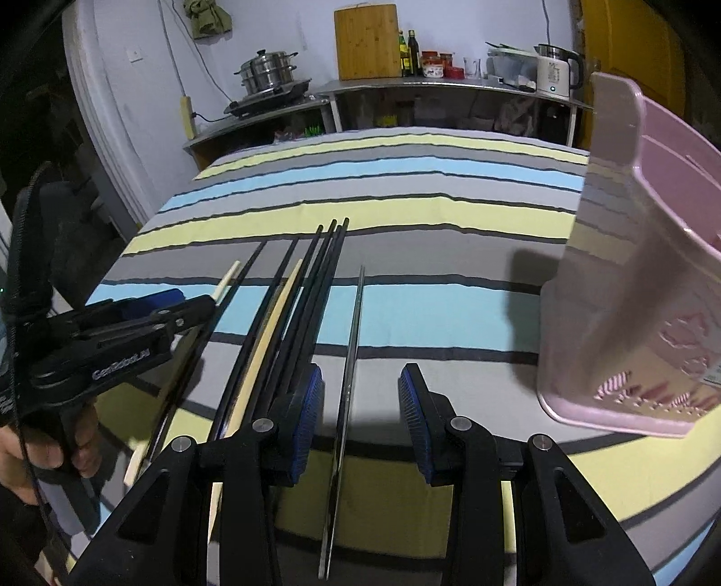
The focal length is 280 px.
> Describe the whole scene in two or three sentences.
Dark and light wooden-coloured chopsticks are spread on a tablecloth striped in grey, yellow, blue and black, with a pink plastic container on the right. Black gripper jaws are in the foreground, and a hand holds another black gripper device on the left. Behind the table, a counter holds a steel pot, a wooden cutting board, bottles, jars and a kettle.
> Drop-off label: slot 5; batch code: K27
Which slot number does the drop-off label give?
The drop-off label gives slot 5.
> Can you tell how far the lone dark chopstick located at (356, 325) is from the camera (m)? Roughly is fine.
0.16 meters
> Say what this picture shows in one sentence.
Black grippers reach over a table with a striped cloth, where several chopsticks lie near a pink plastic container.
